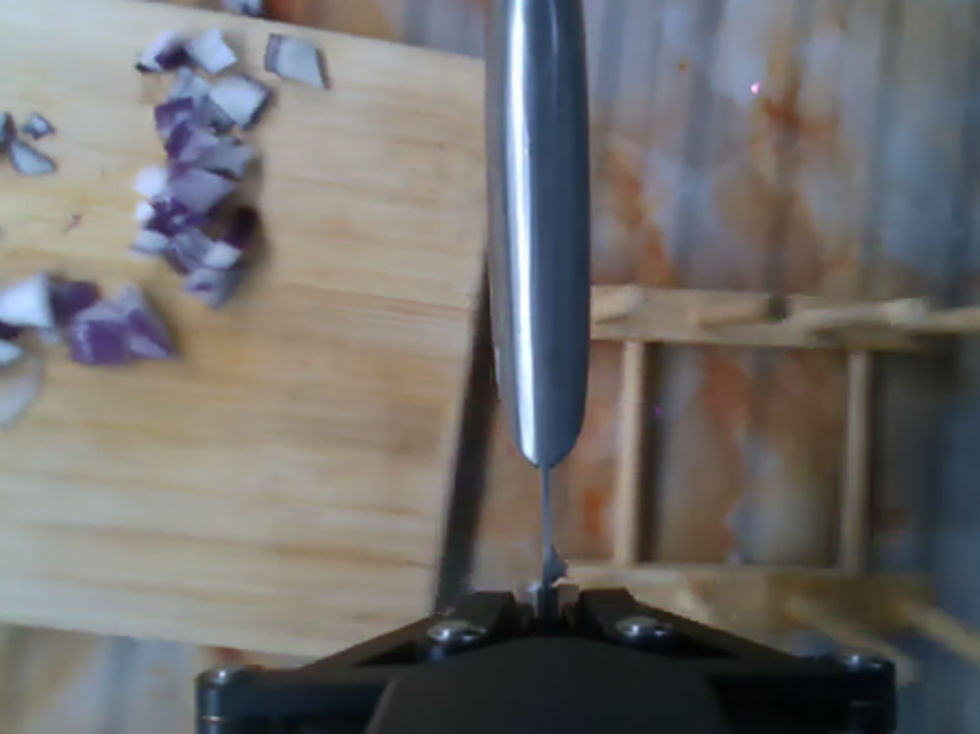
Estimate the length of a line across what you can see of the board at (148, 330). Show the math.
Real size ~ 23.3 cm
Endpoints: (116, 632), (183, 10)
Apparent size = sqrt((183 - 116)**2 + (632 - 10)**2) = 626 px
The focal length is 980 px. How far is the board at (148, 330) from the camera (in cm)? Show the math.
Distance from the camera = focal length * real size / apparent size = 980 * 23.3 / 626 = 36.5 cm
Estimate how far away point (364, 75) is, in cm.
37.6
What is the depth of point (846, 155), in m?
0.41
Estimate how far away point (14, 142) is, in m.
0.36
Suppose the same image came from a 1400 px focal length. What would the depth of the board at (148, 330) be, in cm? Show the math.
Distance from the camera = focal length * real size / apparent size = 1400 * 23.3 / 626 = 52.1 cm
